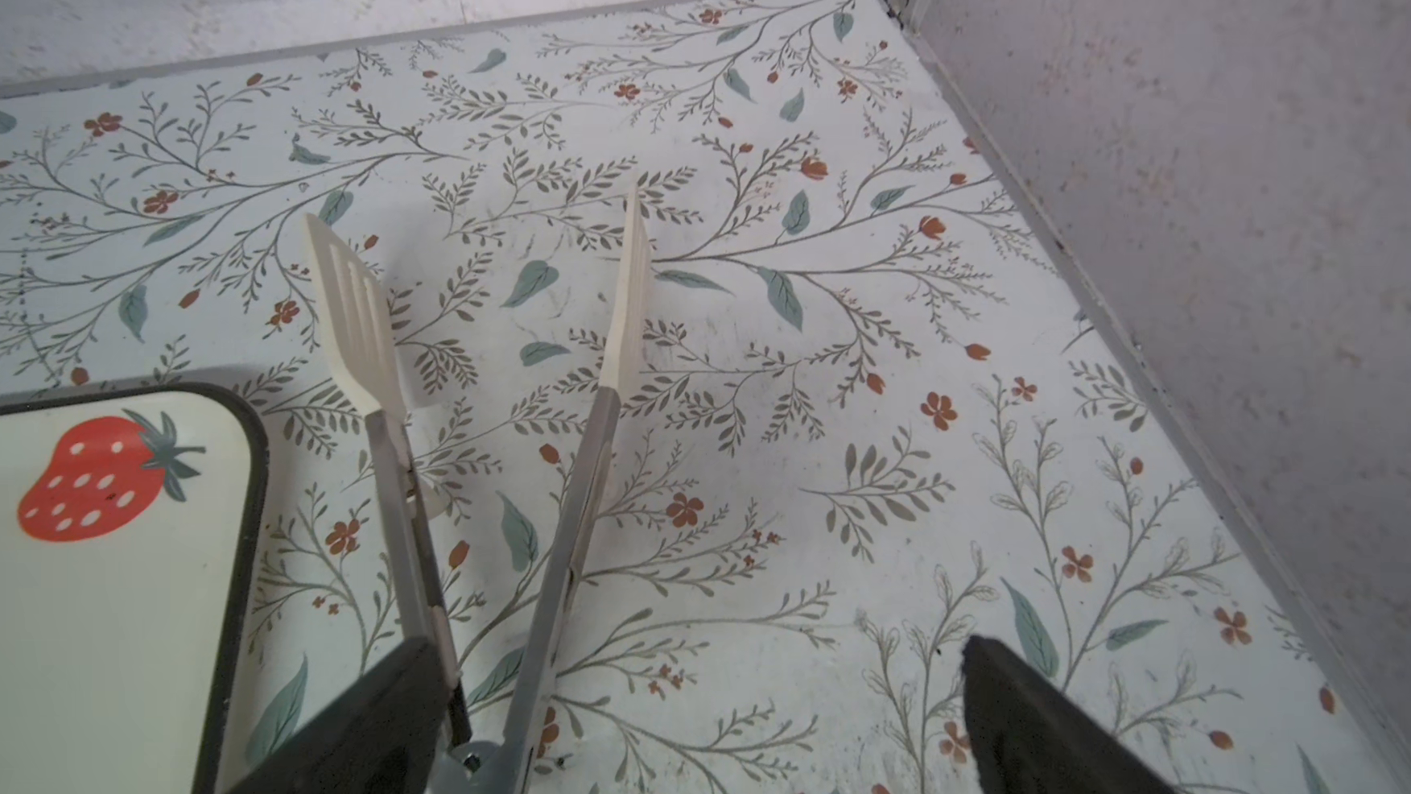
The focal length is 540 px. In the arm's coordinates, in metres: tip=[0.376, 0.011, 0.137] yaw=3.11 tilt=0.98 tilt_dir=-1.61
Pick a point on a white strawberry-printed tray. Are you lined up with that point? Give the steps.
White strawberry-printed tray: at (101, 494)
Where the gripper would land if lowered straight down: (694, 679)
Offset right in the image ~ -0.239 m
Offset up in the image ~ 0.062 m
Image right, in the arm's axes = (cos(yaw), sin(yaw)) = (cos(3.11), sin(3.11)) = (-1.000, 0.032)
Image up, in the arm's axes = (-sin(yaw), cos(yaw)) = (-0.032, -1.000)
Move = offset right * image right + offset up * image up = -0.239 * (-1.000, 0.032) + 0.062 * (-0.032, -1.000) = (0.237, -0.070) m
Goal = tip + move = (0.376, 0.011) + (0.237, -0.070) = (0.613, -0.059) m
Distance to move = sqrt(0.237**2 + (-0.070)**2) = 0.247 m
Lined up (within 0.02 m)? 0.247 >= 0.02, so no
